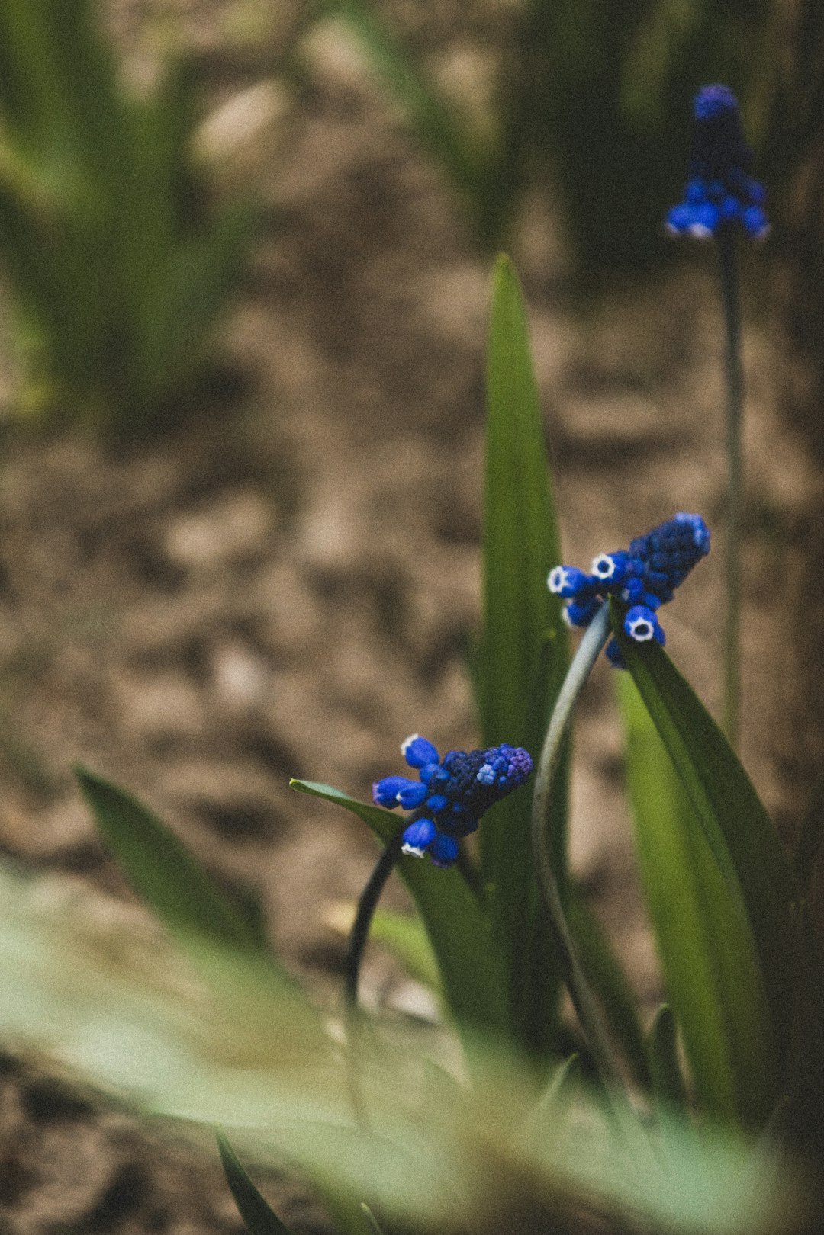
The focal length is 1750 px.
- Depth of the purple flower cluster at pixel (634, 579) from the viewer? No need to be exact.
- I'd say 28 centimeters.
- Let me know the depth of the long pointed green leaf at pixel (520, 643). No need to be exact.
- The camera is 34 centimeters from the long pointed green leaf at pixel (520, 643).
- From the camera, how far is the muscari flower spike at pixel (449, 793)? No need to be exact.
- Estimated at 27 centimeters.
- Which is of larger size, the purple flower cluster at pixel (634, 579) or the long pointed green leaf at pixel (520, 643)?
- The long pointed green leaf, I'd say.
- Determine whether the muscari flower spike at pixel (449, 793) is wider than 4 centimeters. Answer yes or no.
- No.
